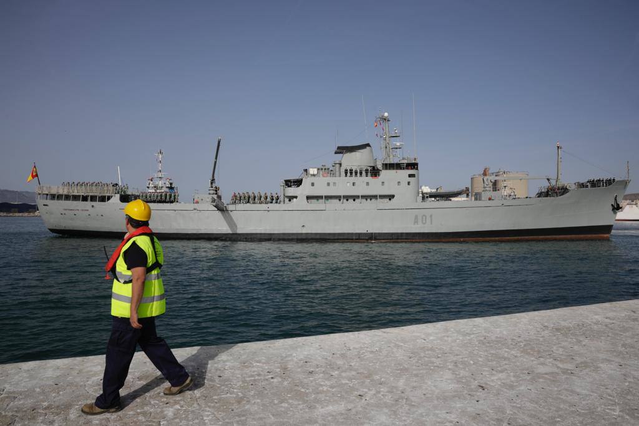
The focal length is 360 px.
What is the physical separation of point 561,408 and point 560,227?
3262 cm

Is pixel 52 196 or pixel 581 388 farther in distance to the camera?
pixel 52 196

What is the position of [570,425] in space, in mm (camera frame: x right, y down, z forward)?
(1839, 1562, 2621)

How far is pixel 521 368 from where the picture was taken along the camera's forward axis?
354 centimetres

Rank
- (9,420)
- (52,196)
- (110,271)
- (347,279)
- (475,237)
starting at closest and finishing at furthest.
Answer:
(9,420) → (110,271) → (347,279) → (475,237) → (52,196)

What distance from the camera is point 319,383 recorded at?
3.29 meters

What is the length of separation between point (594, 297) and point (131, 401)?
15.2 meters

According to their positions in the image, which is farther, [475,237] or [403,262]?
[475,237]

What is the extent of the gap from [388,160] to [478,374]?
32624mm

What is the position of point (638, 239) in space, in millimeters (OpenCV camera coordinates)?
(30392, 2560, 34062)

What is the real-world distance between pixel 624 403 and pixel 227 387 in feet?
11.0

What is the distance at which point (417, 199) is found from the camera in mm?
32625

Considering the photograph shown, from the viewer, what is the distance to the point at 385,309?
11.0 metres

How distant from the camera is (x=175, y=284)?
1478 centimetres

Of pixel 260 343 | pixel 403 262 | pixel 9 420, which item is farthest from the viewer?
pixel 403 262

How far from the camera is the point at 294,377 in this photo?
3.39 metres

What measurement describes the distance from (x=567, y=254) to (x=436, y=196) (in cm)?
1466

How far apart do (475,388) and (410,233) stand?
28332 millimetres

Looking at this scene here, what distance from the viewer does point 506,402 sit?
9.71 ft

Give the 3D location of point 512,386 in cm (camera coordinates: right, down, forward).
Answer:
(173, 156, 321)

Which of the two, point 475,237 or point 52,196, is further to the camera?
point 52,196

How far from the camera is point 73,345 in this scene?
325 inches

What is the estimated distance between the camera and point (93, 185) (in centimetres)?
3509
